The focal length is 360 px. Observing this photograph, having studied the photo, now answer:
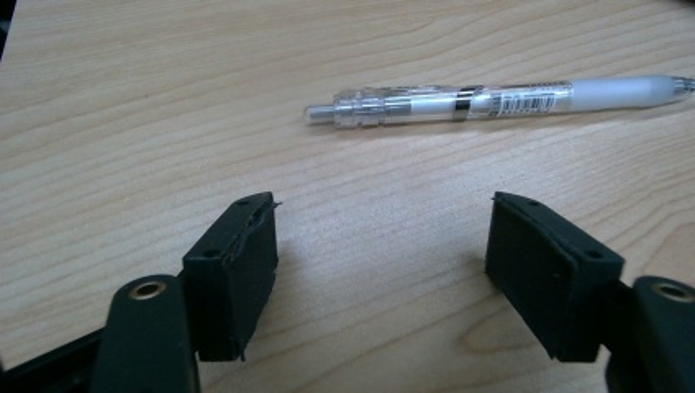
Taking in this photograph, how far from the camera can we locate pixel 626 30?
6.33 inches

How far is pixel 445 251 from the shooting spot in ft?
0.357

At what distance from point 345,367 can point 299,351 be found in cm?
1.3

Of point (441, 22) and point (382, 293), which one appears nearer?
point (382, 293)

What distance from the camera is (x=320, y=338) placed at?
0.317 feet

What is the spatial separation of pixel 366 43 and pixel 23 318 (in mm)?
154

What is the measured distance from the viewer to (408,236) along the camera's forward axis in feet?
0.365

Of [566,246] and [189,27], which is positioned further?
[189,27]

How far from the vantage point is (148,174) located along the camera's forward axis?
0.123 metres

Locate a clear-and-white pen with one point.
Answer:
(500,100)

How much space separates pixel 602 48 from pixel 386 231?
5.23 inches

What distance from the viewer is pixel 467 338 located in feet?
0.316

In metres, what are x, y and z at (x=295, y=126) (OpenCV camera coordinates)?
(-0.019, -0.026, 0.133)

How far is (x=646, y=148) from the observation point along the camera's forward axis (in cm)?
12.7

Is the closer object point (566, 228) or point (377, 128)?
point (566, 228)

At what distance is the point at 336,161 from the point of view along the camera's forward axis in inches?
4.93

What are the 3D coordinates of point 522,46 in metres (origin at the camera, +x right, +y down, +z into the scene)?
(0.077, -0.066, 0.156)

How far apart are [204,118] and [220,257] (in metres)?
0.089
